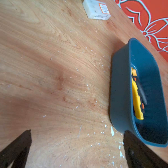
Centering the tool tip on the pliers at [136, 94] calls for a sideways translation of 163 millimetres to the right.
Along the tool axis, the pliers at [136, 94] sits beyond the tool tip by 148 millimetres.
